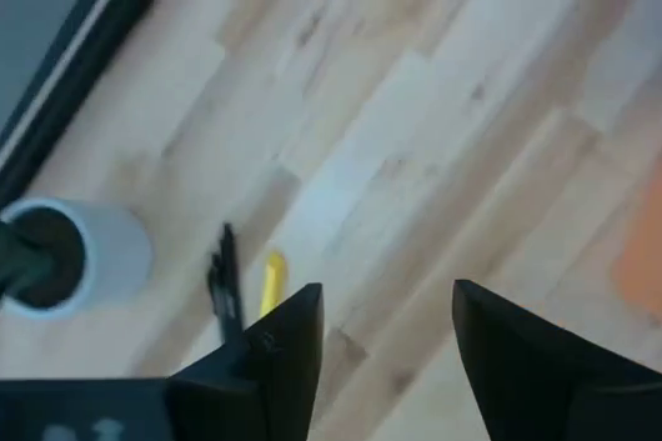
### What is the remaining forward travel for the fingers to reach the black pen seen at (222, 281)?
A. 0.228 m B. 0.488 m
A

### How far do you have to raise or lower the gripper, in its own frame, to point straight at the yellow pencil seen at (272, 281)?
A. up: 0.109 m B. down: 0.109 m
B

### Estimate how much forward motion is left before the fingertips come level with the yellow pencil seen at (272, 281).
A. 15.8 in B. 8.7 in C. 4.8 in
B

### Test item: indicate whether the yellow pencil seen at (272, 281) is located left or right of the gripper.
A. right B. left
B

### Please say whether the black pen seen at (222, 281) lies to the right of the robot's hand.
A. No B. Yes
A

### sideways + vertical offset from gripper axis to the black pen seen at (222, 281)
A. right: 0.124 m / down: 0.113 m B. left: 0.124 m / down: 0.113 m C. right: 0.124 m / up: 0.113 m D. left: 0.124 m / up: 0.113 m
B

